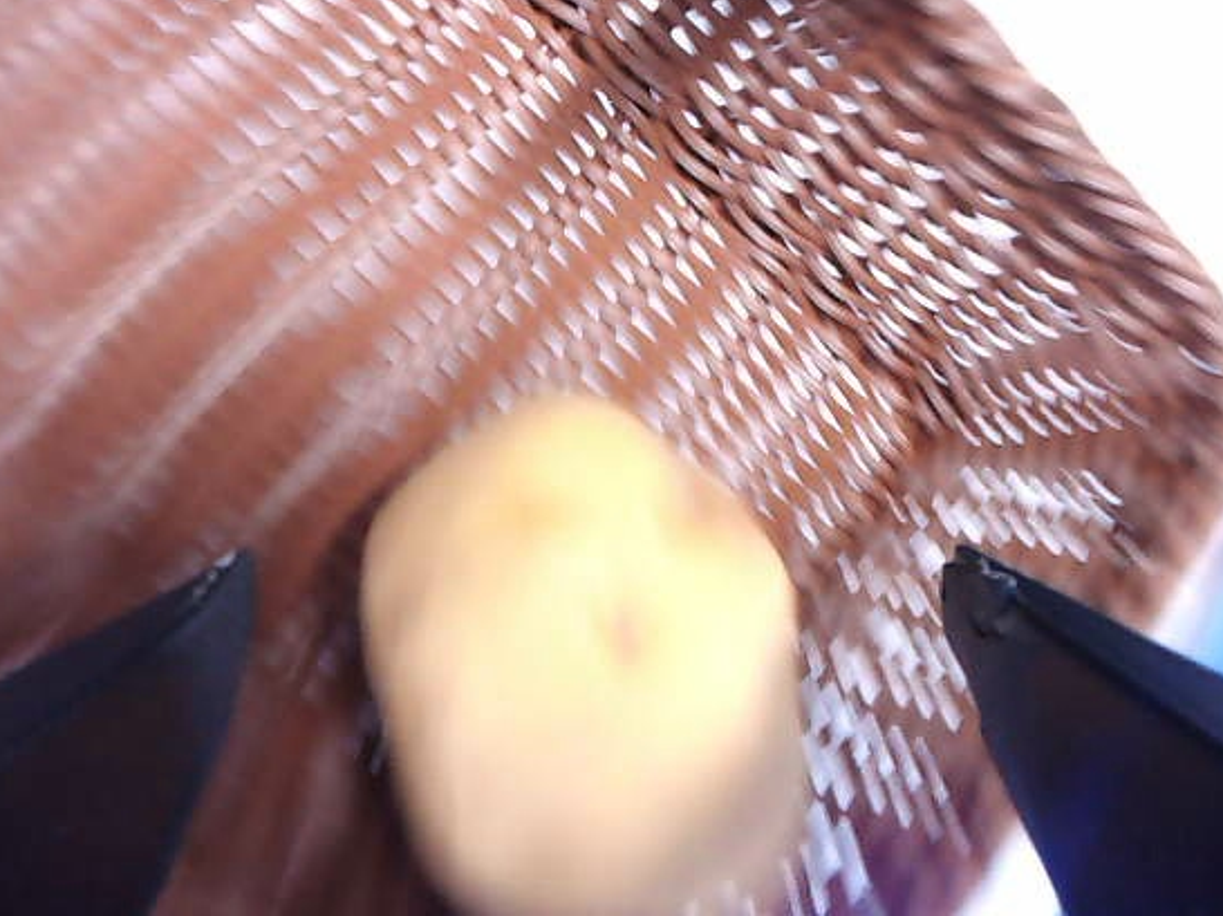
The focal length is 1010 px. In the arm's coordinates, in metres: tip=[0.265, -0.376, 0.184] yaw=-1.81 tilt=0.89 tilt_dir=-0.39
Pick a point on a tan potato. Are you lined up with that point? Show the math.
Tan potato: pixel (579, 603)
Where the gripper would land if lowered vertically: (601, 639)
Gap right in the picture ≈ -0.003 m
Gap up in the picture ≈ 0.004 m
Picture right, in the arm's axes = (cos(yaw), sin(yaw)) = (cos(-1.81), sin(-1.81)) = (-0.237, -0.972)
Picture up, in the arm's axes = (-sin(yaw), cos(yaw)) = (0.972, -0.237)
Move = gap right · picture right + gap up · picture up = -0.003 · (-0.237, -0.972) + 0.004 · (0.972, -0.237) = (0.005, 0.002) m
New position = tip + move = (0.265, -0.376) + (0.005, 0.002) = (0.270, -0.374) m
Distance to move = √(0.005² + 0.002²) = 0.005 m
Lined up (within 0.02 m)? 0.005 < 0.02, so yes
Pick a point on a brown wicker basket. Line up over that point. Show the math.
Brown wicker basket: pixel (281, 155)
Where the gripper would land if lowered vertically: (601, 639)
Gap right in the picture ≈ -0.057 m
Gap up in the picture ≈ 0.097 m
Picture right, in the arm's axes = (cos(yaw), sin(yaw)) = (cos(-1.81), sin(-1.81)) = (-0.237, -0.972)
Picture up, in the arm's axes = (-sin(yaw), cos(yaw)) = (0.972, -0.237)
Move = gap right · picture right + gap up · picture up = -0.057 · (-0.237, -0.972) + 0.097 · (0.972, -0.237) = (0.108, 0.032) m
New position = tip + move = (0.265, -0.376) + (0.108, 0.032) = (0.373, -0.344) m
Distance to move = √(0.108² + 0.032²) = 0.113 m
Lined up before the move (within 0.02 m)? 0.113 ≥ 0.02, so no
